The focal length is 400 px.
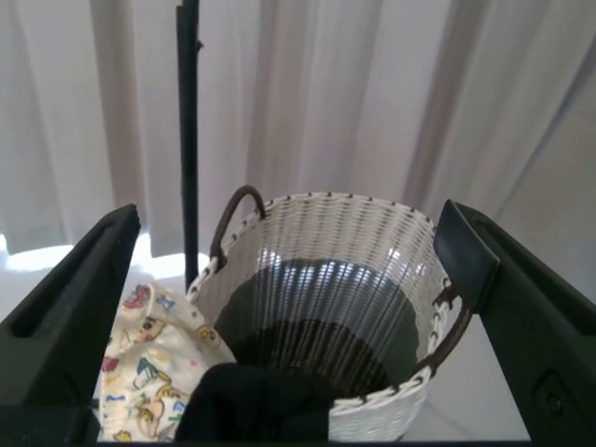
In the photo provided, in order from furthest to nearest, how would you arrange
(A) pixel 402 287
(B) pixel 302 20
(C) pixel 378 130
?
(C) pixel 378 130, (B) pixel 302 20, (A) pixel 402 287

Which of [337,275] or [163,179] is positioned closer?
[337,275]

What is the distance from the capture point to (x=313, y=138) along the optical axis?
3.472ft

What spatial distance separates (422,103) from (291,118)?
13.20 inches

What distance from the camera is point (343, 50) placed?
96.2 centimetres

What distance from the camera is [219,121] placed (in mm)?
1002

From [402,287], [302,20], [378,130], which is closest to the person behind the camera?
[402,287]

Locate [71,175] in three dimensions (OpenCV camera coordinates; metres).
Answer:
(-0.614, -0.130, 1.030)

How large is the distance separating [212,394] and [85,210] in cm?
96.8

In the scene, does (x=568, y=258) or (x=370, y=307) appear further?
(x=568, y=258)

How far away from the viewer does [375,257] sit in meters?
0.79

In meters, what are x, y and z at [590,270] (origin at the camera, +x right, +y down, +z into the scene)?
(0.697, 0.111, 1.021)

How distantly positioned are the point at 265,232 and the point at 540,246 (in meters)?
0.88

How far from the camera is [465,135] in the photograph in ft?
3.76

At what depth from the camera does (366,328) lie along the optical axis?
2.749 ft

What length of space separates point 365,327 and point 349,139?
497 mm

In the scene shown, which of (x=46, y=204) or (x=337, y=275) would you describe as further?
(x=46, y=204)

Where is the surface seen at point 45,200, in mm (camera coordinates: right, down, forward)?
(-706, -65, 1053)

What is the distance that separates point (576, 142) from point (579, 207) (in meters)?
0.17

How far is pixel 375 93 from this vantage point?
1024 millimetres

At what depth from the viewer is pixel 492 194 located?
4.178 ft

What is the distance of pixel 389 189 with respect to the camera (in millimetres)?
1166

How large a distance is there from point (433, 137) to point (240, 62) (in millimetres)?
560
